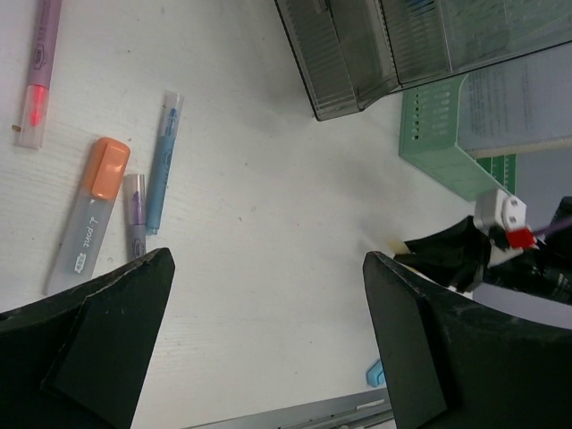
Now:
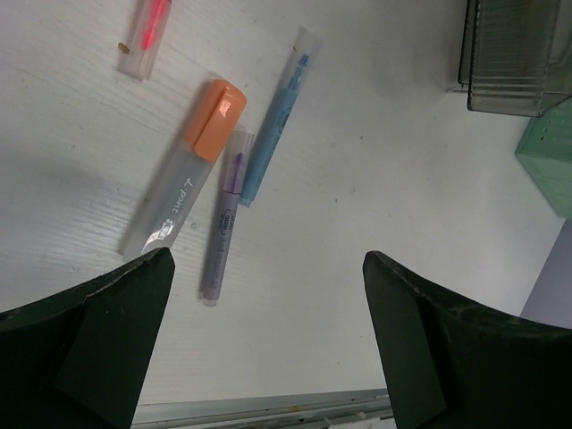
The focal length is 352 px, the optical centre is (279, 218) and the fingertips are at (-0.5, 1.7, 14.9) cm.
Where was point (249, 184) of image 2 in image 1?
[152, 215]
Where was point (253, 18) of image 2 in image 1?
[122, 90]
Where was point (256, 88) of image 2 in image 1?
[139, 140]
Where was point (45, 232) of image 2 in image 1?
out of view
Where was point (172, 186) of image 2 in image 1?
[80, 227]
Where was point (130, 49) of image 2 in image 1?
[22, 127]
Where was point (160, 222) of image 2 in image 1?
[74, 257]
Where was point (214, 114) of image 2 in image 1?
[103, 163]
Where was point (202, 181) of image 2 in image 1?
[106, 218]
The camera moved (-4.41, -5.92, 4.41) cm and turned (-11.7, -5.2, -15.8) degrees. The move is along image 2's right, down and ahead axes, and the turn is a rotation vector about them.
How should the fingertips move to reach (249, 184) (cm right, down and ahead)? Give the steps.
Same point in image 1: (152, 215)
Lens distortion: small
With the camera's turn undone = (152, 215) rotated by (11.7, 5.2, 15.8) degrees = (199, 113)
Shift in y = 113 - 184 = -71 px
Pixels from centre = 113 - 218 = -105 px
Depth = (focal length * move down - pixels from centre * move ahead) / shift = (352 * (-5.92) - (-105) * 4.41) / (-71) = (-2083.84 - (-463.05)) / (-71) = -1620.79 / (-71) = 22.8 cm
Right of the camera = (x - centre x) * depth / focal length = (249 - 279) * 22.8 / 352 = -1.9 cm
Down from the camera = (y - centre y) * depth / focal length = (184 - 218) * 22.8 / 352 = -2.2 cm
From the fingertips = (right, down, depth) - fingertips = (-1.9, -2.2, 22.8) - (-0.5, 1.7, 14.9) = (-1.4, -3.9, 7.9) cm
Between the fingers? no
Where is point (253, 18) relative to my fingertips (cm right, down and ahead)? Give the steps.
Same point in image 1: (122, 90)
Lens distortion: small
With the camera's turn undone = (122, 90) rotated by (11.7, 5.2, 15.8) degrees = (197, -31)
Shift in x = 197 - 253 = -56 px
Pixels from centre = 197 - 279 = -82 px
Depth = (focal length * move right - pixels from centre * move ahead) / shift = (352 * (-4.41) - (-82) * 4.41) / (-56) = (-1552.32 - (-361.62)) / (-56) = -1190.7 / (-56) = 21.3 cm
Right of the camera ≈ -1.6 cm
Down from the camera ≈ -12.3 cm
From the fingertips = (right, down, depth) - fingertips = (-1.6, -12.3, 21.3) - (-0.5, 1.7, 14.9) = (-1.1, -14.0, 6.4) cm
Between the fingers? no
